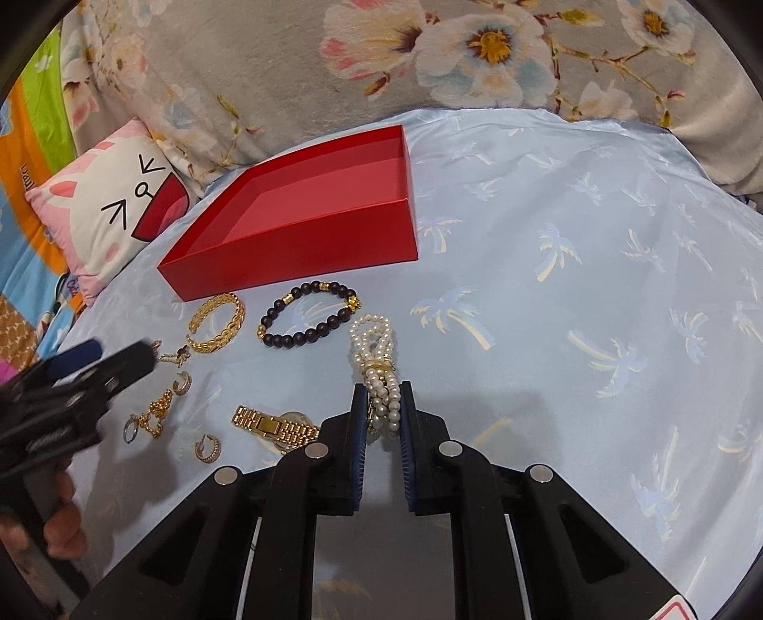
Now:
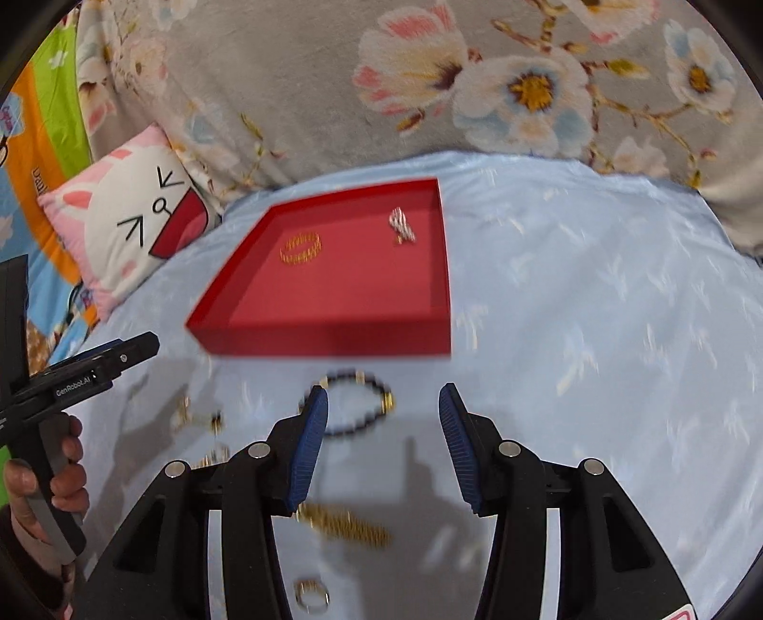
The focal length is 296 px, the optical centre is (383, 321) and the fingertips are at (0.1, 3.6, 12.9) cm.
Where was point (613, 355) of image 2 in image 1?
[594, 250]
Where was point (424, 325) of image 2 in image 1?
[386, 224]
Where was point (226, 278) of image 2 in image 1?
[200, 228]
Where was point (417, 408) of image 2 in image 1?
[383, 306]
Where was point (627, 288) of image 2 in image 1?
[601, 196]
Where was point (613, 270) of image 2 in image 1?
[584, 182]
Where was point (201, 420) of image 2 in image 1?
[169, 357]
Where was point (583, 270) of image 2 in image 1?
[553, 183]
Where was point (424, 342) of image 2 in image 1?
[389, 249]
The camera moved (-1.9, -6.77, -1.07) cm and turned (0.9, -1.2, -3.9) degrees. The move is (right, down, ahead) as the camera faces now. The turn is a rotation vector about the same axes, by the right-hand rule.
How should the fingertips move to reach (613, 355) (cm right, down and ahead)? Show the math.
Match in image 1: (594, 250)
Lens distortion: too large to triangulate
Depth by eye: about 18.4 cm
Right of the camera: about 18.6 cm
Down from the camera: about 2.8 cm
From the fingertips = (right, down, depth) - fingertips = (18.6, 2.8, 18.4) - (0.1, 3.6, 12.9) = (18.5, -0.8, 5.5) cm
Between the fingers? no
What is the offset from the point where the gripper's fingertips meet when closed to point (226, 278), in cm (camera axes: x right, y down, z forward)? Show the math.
Match in image 1: (200, 228)
Lens distortion: too large to triangulate
Depth by eye: about 30.2 cm
Right of the camera: about -18.0 cm
Down from the camera: about -4.9 cm
From the fingertips = (right, down, depth) - fingertips = (-18.0, -4.9, 30.2) - (0.1, 3.6, 12.9) = (-18.1, -8.5, 17.3) cm
Between the fingers? no
